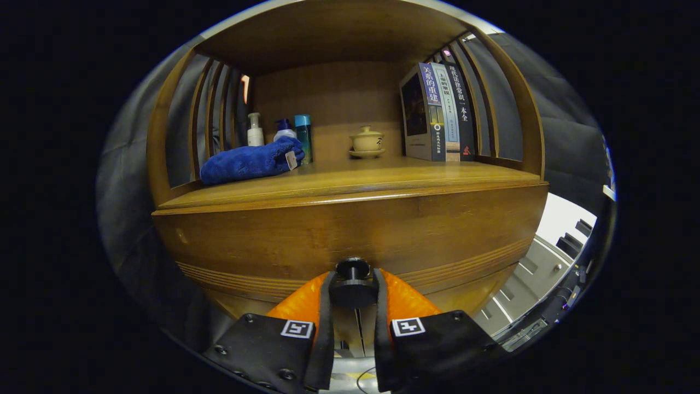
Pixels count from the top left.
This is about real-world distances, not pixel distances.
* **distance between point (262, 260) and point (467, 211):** 0.203 m
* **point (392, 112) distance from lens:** 0.451 m
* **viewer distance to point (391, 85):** 0.422 m
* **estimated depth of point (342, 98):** 0.432 m
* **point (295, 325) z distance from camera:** 0.061 m
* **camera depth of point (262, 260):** 0.147 m
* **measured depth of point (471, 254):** 0.163 m
